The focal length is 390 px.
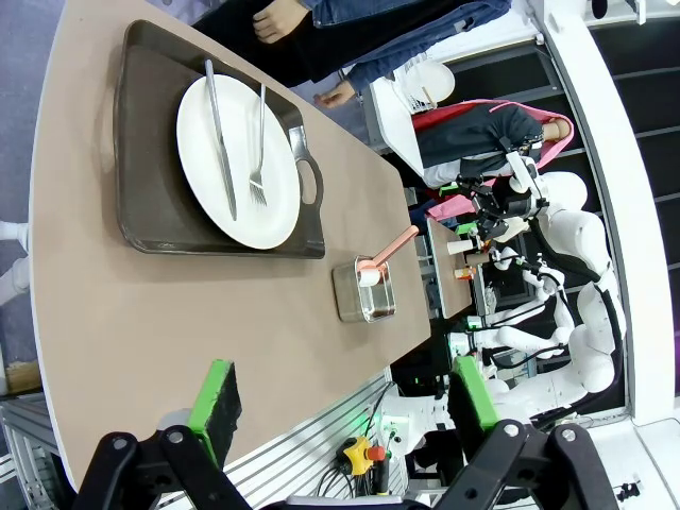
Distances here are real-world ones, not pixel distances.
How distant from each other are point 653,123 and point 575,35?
5.058ft

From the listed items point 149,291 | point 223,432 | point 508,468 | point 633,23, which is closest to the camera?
point 508,468

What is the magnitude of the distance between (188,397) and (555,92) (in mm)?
5423

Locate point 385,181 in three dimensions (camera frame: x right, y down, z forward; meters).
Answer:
(0.139, -0.241, 1.146)

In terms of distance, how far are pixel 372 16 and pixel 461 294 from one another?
217.3cm

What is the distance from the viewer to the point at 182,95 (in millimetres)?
435

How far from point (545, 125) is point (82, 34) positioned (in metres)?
2.226

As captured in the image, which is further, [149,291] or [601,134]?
[601,134]

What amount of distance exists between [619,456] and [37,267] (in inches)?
184.50

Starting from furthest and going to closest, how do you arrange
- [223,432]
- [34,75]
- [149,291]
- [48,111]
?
[34,75]
[149,291]
[48,111]
[223,432]

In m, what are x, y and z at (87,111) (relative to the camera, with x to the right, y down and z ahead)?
(-0.254, -0.151, 0.311)

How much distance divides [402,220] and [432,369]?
1.160 metres

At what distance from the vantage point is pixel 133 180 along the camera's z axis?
35.7 cm

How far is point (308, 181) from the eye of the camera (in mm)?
714

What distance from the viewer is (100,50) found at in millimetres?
325

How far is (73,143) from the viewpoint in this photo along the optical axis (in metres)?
0.295

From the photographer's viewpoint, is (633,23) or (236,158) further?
(633,23)

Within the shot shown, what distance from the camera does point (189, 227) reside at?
421 millimetres

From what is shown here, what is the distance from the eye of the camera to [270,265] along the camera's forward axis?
554 mm

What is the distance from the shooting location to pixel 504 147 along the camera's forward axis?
1892mm

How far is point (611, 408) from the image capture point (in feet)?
12.586

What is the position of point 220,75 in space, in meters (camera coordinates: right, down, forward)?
(-0.166, -0.259, 0.481)

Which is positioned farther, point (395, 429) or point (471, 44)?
point (471, 44)
